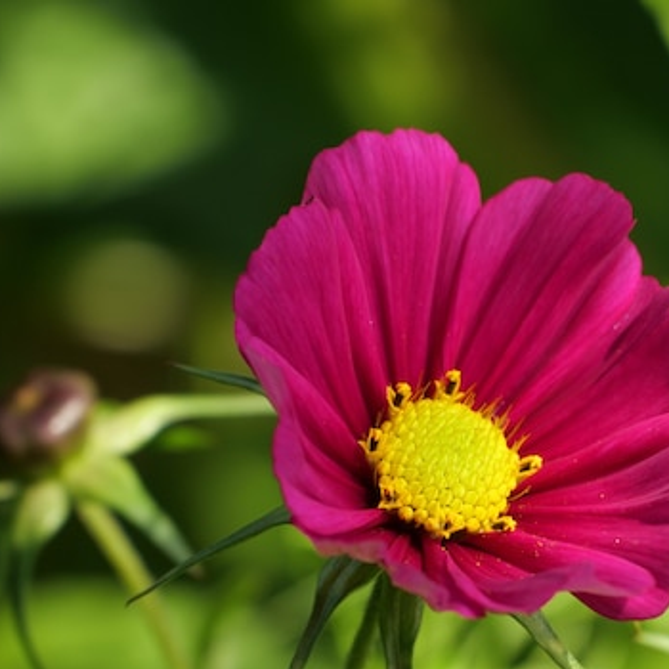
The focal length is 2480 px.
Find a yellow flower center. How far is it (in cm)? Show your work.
Position in the image: (446, 461)
Endpoints: (387, 396), (515, 522)
Span in the image = sqrt((515 - 387)^2 + (522 - 396)^2) = 180 px
Actual span ≈ 2.1 cm
Depth = focal length * actual span / span in the image = 2480 * 2.1 / 180 = 28.9 cm
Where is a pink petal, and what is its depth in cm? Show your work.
Position in the image: (402, 236)
Endpoints: (387, 136), (423, 381)
Span in the image = sqrt((423 - 387)^2 + (381 - 136)^2) = 248 px
Actual span ≈ 2.8 cm
Depth = focal length * actual span / span in the image = 2480 * 2.8 / 248 = 28.0 cm
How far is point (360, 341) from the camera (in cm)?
28.4
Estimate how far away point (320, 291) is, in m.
0.269
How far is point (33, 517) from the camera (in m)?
0.311
